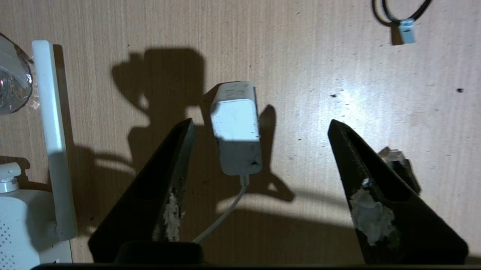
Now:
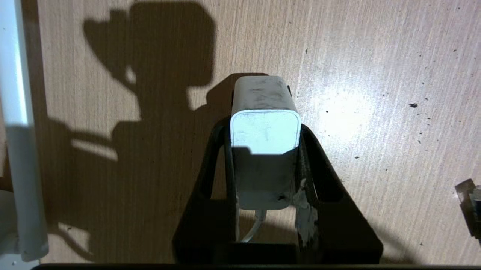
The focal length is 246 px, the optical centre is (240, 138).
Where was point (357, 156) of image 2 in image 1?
[299, 138]
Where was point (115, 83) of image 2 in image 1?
[119, 104]
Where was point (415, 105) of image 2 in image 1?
[335, 96]
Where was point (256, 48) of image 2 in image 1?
[215, 68]
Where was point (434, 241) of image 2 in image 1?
hidden
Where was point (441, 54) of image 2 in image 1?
[346, 57]
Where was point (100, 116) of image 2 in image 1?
[109, 129]
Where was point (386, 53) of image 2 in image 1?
[306, 61]
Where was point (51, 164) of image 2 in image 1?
[76, 169]
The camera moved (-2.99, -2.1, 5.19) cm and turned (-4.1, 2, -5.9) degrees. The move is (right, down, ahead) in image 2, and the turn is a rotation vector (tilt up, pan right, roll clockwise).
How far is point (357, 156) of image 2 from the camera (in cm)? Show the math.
Match in image 1: (299, 138)
Lens distortion: small
Without the rotation = (299, 138) rotated by (4.1, -2, 5.9) degrees = (291, 126)
Shift in x = 291 - 357 = -66 px
Pixels from centre = 291 - 240 = 51 px
Depth = (focal length × move right - pixels from centre × move ahead) / shift = (246 × (-2.99) - 51 × 5.19) / (-66) = (-735.54 - 264.69) / (-66) = -1000.23 / (-66) = 15.2 cm
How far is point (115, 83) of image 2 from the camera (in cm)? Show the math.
Match in image 1: (119, 104)
Lens distortion: small
Without the rotation = (119, 104) rotated by (4.1, -2, 5.9) degrees = (112, 72)
Shift in y = 72 - 83 = -11 px
Pixels from centre = 72 - 138 = -66 px
Depth = (focal length × move down - pixels from centre × move ahead) / shift = (246 × (-2.1) - (-66) × 5.19) / (-11) = (-516.6 - (-342.54)) / (-11) = -174.06 / (-11) = 15.8 cm
